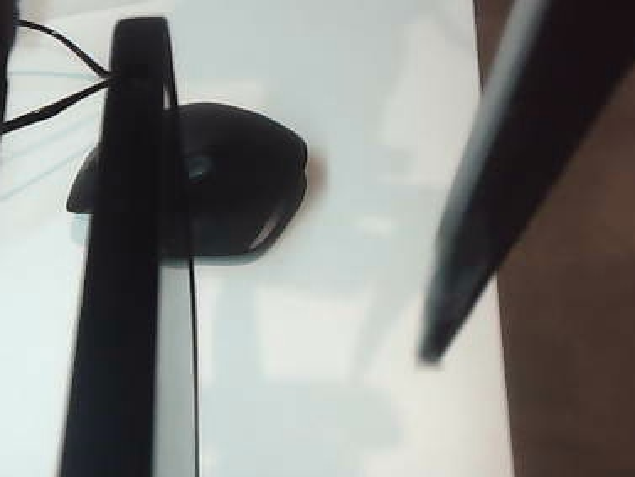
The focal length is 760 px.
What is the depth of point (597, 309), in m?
1.110
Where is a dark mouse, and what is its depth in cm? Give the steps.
Location: (245, 160)
Endpoints: (240, 108), (255, 251)
Apparent span = √((255 − 240)² + (251 − 108)²) = 144 px
Physical span ≈ 7.2 cm
Depth = focal length × physical span ÷ apparent span = 760 × 7.2 ÷ 144 = 38.0 cm
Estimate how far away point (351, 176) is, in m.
0.391
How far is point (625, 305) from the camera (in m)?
1.106
